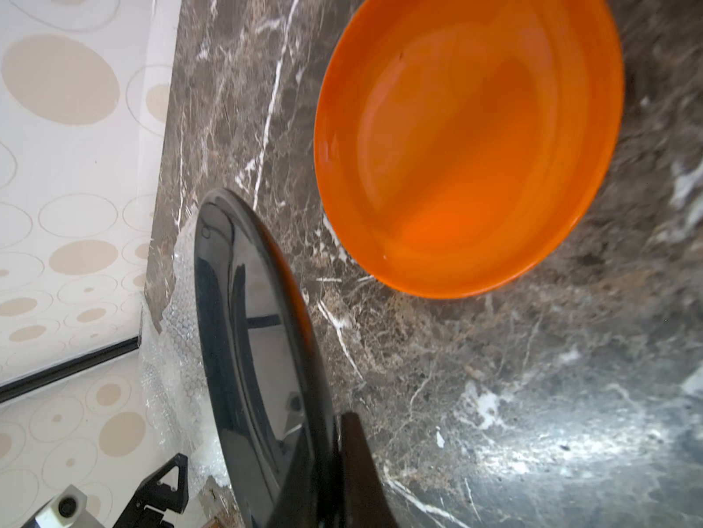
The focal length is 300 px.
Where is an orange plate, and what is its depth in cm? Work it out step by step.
Position in the image: (471, 101)
Endpoints: (314, 149), (613, 149)
Apparent size = 613 - 314 = 299 px
Physical size ≈ 14.7 cm
Depth = focal length * physical size / apparent size = 300 * 14.7 / 299 = 14.7 cm
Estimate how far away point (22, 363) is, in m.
0.72
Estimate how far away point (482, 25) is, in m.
0.13
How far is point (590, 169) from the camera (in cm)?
10.8
